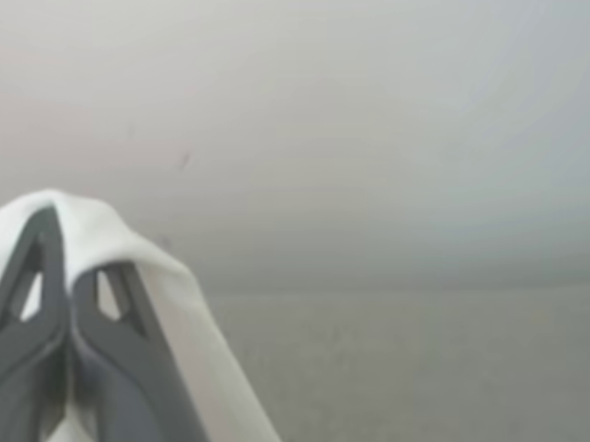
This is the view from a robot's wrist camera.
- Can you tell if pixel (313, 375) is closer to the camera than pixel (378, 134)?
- yes
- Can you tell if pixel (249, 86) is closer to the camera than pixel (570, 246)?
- yes
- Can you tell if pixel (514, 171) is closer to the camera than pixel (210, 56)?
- no
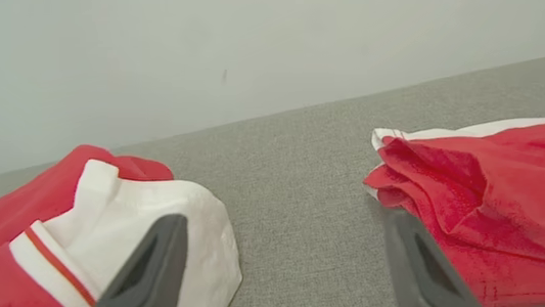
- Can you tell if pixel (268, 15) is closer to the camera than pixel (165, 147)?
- no
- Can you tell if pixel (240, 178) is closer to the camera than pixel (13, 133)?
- yes
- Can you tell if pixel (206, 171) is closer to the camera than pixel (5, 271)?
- no
